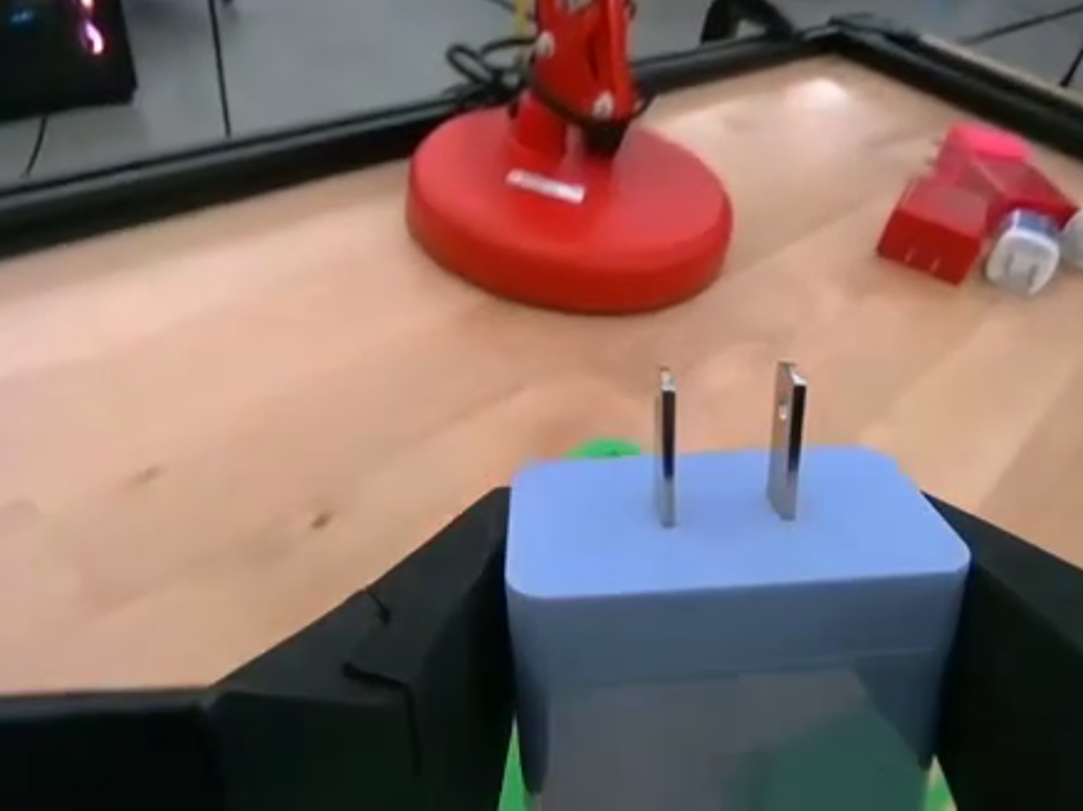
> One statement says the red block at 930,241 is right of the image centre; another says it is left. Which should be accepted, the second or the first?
the first
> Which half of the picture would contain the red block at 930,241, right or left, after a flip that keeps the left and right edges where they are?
right
